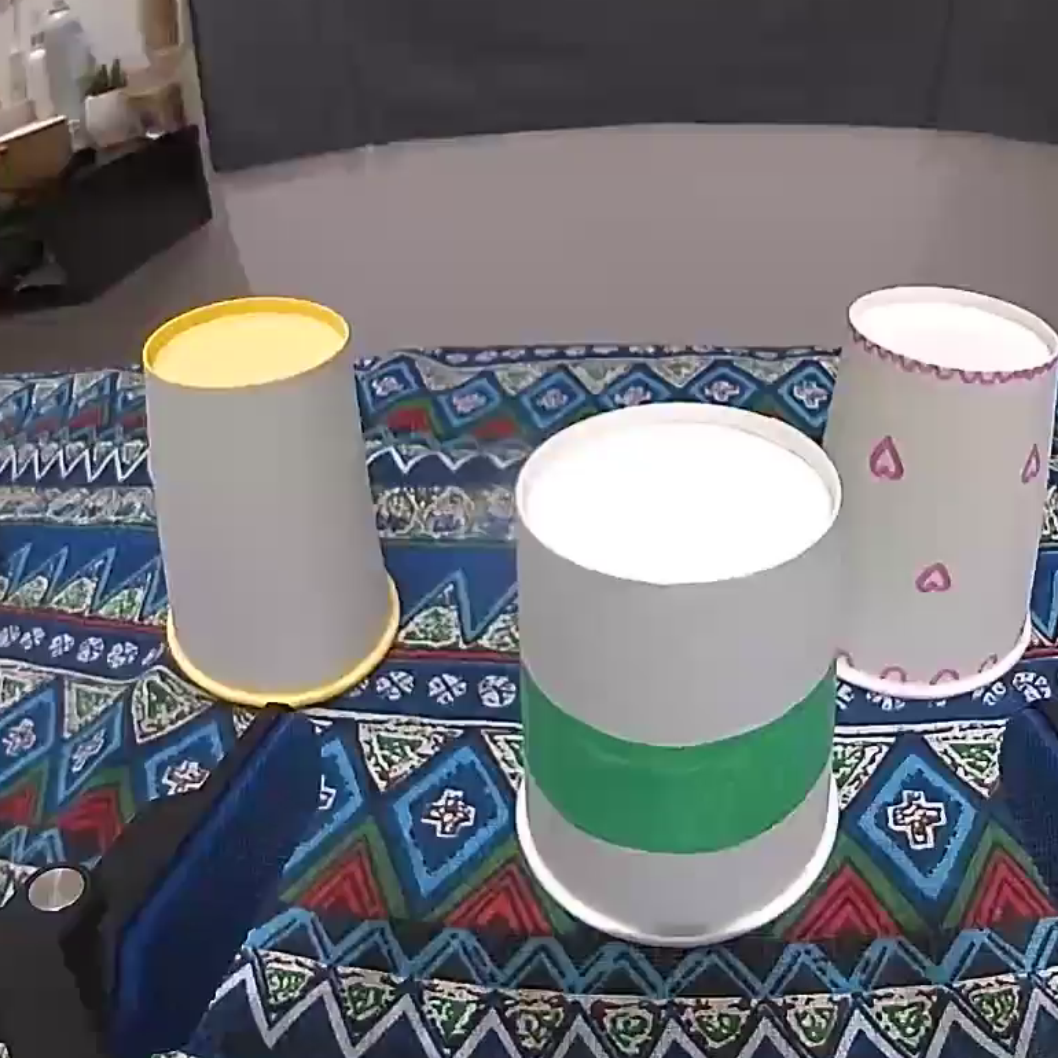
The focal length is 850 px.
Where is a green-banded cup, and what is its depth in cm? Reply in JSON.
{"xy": [676, 687], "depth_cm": 12.5}
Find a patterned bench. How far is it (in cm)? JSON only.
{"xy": [653, 1003], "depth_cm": 14.3}
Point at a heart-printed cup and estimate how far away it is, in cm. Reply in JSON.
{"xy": [944, 495], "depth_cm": 18.6}
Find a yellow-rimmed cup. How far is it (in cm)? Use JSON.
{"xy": [268, 509], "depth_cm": 18.5}
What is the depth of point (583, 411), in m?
0.35
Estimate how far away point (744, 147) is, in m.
0.93
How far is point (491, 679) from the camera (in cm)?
22.1
